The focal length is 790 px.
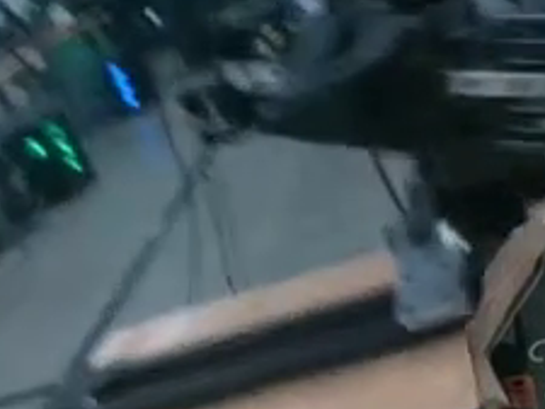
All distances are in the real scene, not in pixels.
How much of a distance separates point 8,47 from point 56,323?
222.5 centimetres

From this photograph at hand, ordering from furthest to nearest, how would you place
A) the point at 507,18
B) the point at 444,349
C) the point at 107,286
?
the point at 107,286 > the point at 444,349 > the point at 507,18

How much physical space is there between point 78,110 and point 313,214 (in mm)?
2348

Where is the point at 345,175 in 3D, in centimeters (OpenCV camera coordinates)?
(32.5, -12.4, 346.1)

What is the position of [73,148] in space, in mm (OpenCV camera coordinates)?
(-1095, -299, 4776)

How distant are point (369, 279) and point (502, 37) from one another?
353 millimetres

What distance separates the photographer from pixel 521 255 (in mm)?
105

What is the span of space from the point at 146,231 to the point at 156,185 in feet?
2.10

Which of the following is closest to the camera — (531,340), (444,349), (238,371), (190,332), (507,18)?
(531,340)

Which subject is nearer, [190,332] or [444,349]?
[444,349]

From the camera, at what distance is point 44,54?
495.2cm

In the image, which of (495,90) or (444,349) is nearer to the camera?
(495,90)

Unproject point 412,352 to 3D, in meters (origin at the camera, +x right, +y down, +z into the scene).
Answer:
(0.099, 0.104, 0.541)

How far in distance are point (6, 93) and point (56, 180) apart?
0.56m

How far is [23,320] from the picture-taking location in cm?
335.9

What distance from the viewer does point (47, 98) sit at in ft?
16.15

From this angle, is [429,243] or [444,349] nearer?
[444,349]

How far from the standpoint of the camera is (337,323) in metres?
0.59

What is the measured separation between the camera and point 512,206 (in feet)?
1.72

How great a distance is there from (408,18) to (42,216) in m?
4.56

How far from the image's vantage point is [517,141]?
0.33m

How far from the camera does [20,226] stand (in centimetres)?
447.5

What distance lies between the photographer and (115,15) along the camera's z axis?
16.806 feet
